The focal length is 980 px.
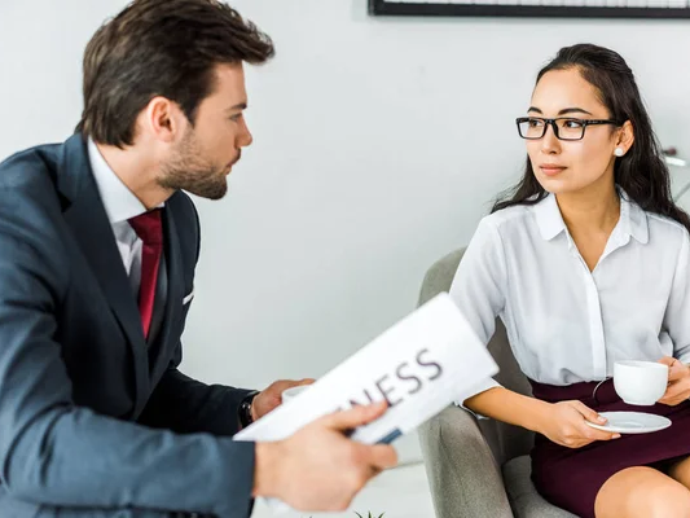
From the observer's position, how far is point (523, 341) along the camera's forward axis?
205 cm

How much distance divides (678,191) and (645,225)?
93 centimetres

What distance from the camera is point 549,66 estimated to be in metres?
2.05

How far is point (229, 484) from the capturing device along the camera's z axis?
4.12ft

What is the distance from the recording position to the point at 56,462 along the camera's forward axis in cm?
124

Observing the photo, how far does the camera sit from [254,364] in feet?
8.29

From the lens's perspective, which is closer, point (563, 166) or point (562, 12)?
point (563, 166)

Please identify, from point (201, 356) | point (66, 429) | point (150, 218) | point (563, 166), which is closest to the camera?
point (66, 429)

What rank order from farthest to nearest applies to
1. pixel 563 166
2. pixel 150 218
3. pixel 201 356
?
pixel 201 356, pixel 563 166, pixel 150 218

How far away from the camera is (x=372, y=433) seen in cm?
127

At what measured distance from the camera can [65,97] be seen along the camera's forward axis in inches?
86.9

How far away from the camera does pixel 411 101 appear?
2556 millimetres

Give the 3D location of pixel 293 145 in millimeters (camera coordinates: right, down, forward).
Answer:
(-130, -283, 2452)

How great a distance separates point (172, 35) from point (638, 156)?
43.8 inches

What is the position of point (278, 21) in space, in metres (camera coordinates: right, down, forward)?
(-0.16, -0.57, 2.37)

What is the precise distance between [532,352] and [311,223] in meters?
0.74

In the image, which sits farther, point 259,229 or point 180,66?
point 259,229

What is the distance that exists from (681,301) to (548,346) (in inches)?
12.6

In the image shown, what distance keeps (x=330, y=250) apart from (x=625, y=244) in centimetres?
80

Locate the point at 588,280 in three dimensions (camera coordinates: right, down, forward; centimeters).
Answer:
(51, 4, 204)

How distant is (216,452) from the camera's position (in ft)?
4.15

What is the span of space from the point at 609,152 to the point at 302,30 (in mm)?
830
